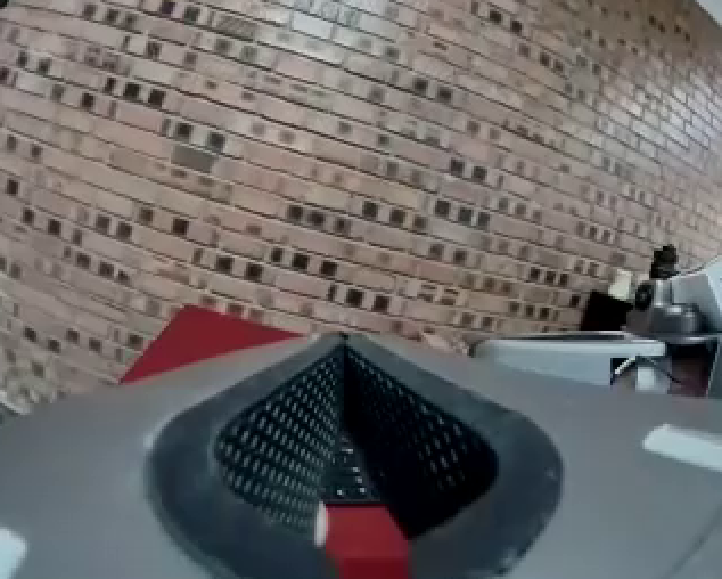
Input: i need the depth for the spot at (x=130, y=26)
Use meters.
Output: 0.605m
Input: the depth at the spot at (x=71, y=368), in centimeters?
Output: 90.1cm
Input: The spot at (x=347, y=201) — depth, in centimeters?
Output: 87.9cm
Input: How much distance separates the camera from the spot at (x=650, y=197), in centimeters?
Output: 110.8cm
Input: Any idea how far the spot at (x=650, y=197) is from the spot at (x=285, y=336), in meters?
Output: 1.402m
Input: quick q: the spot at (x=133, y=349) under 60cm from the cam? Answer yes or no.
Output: No
